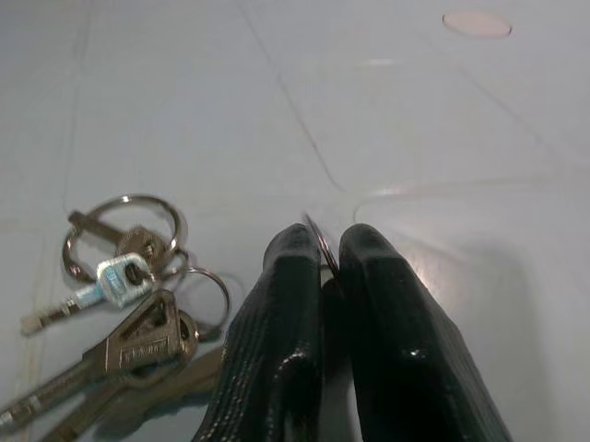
- Which of pixel (76, 117) and pixel (495, 236) is at the greater distance from the camera?
= pixel (76, 117)
- need distance pixel (534, 358) to pixel (77, 226)
(in millimeters) Leave out the unit.
= 144
- What depth does the camera see pixel (77, 226) at? (in millimeters) Leave out the unit.
= 125
- I want to know how far pixel (415, 97) is from the camera. (in millimeters) Leave out the unit.
= 188
